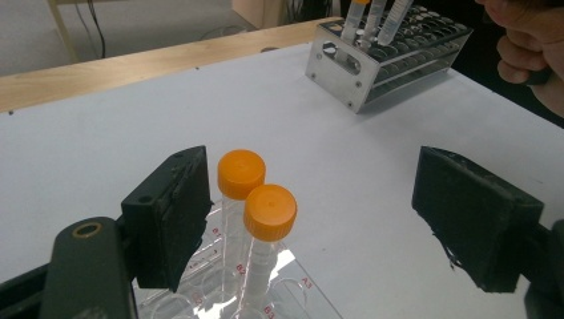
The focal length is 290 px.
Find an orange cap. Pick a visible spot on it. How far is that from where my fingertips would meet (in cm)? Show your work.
Where the fingertips would meet: pixel (308, 175), depth ~ 11.2 cm
Orange cap: pixel (270, 206), depth ~ 11.2 cm
Ahead = object depth - fingertip depth = 11.2 - 11.2 = 0.0 cm
Right of the fingertips ~ -1.4 cm
Down from the fingertips ~ 1.2 cm
Straight-line distance = sqrt(ahead**2 + right**2 + down**2) = sqrt(0.0**2 + (-1.4)**2 + 1.2**2) = 1.8 cm
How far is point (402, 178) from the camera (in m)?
0.30
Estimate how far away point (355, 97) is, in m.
0.36
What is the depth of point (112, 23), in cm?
180.2
